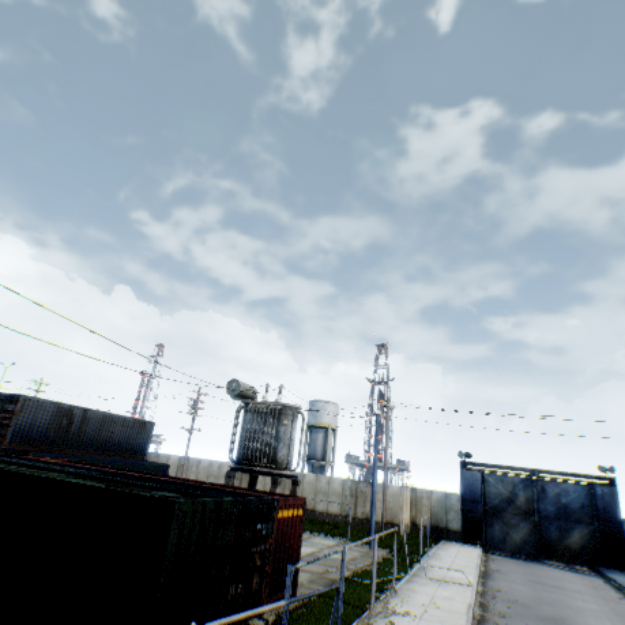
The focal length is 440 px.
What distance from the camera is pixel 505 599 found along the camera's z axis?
1986 cm

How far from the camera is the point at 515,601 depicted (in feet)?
65.2

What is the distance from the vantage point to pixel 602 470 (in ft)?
116

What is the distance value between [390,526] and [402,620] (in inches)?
903

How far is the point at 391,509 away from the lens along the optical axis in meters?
36.2

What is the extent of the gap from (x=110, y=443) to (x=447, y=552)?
24531mm

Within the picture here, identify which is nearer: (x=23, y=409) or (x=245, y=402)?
(x=245, y=402)

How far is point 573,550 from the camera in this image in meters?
34.1

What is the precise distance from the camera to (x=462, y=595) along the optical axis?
18.6 m

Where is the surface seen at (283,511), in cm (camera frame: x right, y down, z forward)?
(-97, 650, 1463)

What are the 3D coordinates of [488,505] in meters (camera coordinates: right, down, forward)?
(14.21, 15.79, 36.98)

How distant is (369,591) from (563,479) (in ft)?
84.1

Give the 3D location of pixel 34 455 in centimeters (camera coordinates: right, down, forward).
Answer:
(-1524, 786, 2399)

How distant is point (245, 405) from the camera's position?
67.5 ft

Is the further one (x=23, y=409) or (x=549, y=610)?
(x=23, y=409)

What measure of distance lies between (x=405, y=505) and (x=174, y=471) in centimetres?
2239

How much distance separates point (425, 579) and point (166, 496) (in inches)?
584

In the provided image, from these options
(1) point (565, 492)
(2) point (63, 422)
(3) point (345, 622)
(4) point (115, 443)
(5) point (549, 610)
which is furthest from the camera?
(1) point (565, 492)

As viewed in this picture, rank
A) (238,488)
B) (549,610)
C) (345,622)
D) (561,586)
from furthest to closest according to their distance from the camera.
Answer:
1. (561,586)
2. (549,610)
3. (238,488)
4. (345,622)

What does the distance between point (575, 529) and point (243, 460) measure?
29033 mm

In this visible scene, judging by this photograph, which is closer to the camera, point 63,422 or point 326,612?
point 326,612

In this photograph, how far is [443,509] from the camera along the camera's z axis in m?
37.8

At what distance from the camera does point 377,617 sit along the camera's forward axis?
1422 centimetres
